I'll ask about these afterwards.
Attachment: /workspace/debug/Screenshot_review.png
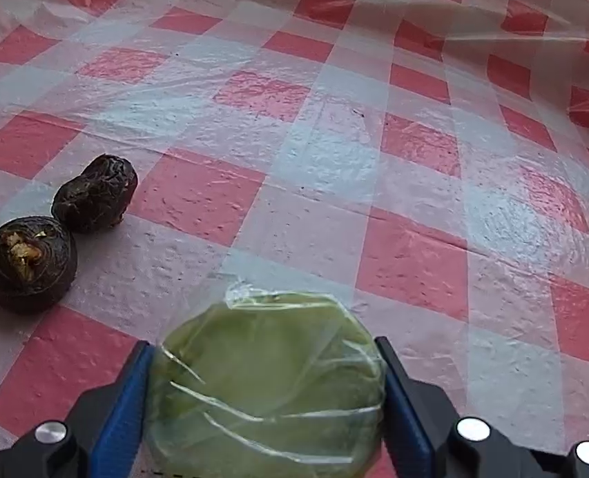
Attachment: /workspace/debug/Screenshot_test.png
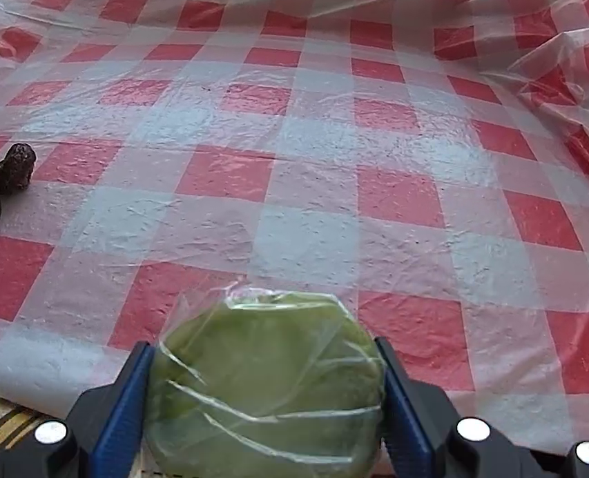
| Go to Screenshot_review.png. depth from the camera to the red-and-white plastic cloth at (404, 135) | 27.9 centimeters. |
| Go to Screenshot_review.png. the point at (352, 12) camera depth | 42.2 centimeters. |
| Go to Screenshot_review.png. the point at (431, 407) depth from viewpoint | 8.5 centimeters. |
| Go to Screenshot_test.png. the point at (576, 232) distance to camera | 26.6 centimeters. |
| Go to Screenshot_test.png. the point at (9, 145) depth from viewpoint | 28.8 centimeters. |
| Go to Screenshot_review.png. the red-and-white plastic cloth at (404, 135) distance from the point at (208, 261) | 17.1 centimeters. |
